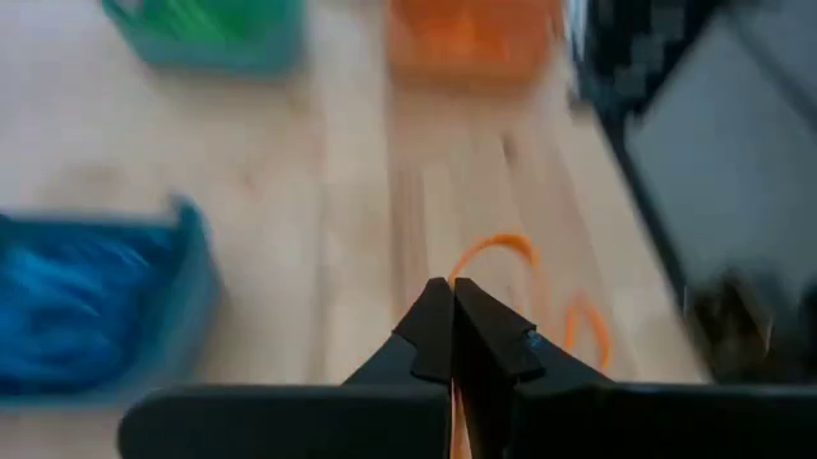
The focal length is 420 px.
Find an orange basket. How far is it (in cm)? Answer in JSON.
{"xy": [455, 31], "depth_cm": 40.9}
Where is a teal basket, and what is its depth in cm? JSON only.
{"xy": [176, 40], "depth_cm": 32.0}
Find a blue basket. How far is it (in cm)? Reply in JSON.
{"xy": [180, 306], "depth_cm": 23.1}
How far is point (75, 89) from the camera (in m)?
0.34
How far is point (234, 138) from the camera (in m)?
0.32
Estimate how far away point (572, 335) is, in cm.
24.8
